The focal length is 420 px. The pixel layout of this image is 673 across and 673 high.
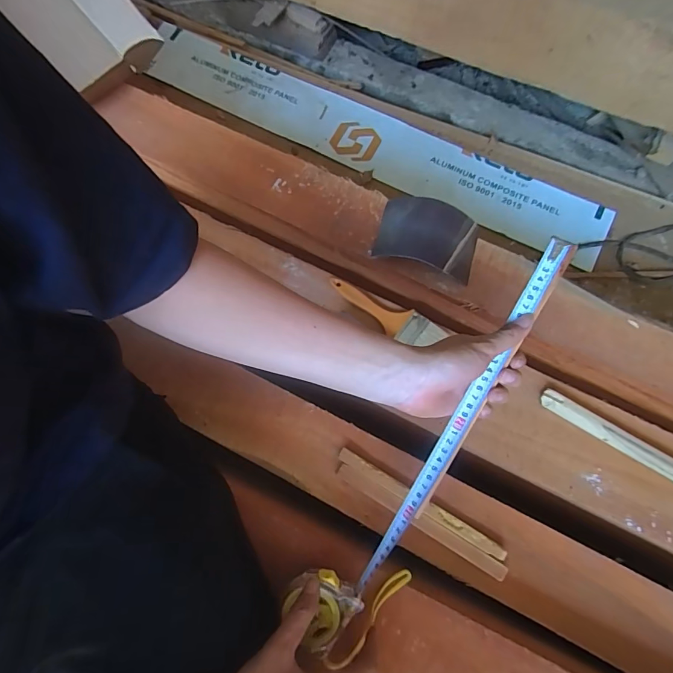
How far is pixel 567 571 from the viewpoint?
0.50 metres

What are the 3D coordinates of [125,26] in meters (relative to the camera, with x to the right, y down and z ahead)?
(-0.347, -0.510, 0.688)

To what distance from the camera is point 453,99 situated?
1084 millimetres

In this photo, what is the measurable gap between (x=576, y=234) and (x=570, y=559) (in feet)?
2.39

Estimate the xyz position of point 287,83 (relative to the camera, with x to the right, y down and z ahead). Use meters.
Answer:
(-0.121, -0.628, 1.040)

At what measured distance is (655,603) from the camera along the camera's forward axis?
1.615ft

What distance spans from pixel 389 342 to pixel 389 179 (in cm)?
74.4

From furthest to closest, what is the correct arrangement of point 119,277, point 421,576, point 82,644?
point 421,576 → point 82,644 → point 119,277

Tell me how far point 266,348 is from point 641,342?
20.94 inches

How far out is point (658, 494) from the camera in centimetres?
55.1

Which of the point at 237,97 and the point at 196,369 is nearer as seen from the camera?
the point at 196,369

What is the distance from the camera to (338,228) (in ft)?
2.03

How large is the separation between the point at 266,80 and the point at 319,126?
18.8cm

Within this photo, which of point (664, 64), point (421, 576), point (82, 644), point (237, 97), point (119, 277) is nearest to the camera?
point (119, 277)

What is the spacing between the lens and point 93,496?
0.32 metres

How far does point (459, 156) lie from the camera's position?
100.5 centimetres

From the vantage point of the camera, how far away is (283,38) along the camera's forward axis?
1.10m

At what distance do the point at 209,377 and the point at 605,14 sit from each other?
983 mm

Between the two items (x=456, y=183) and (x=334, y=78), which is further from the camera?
(x=334, y=78)

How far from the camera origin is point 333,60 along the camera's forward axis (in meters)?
1.10

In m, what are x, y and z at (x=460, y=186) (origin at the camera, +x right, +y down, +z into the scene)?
(0.291, -0.352, 0.985)

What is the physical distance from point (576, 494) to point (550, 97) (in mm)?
1151

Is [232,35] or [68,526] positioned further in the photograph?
[232,35]
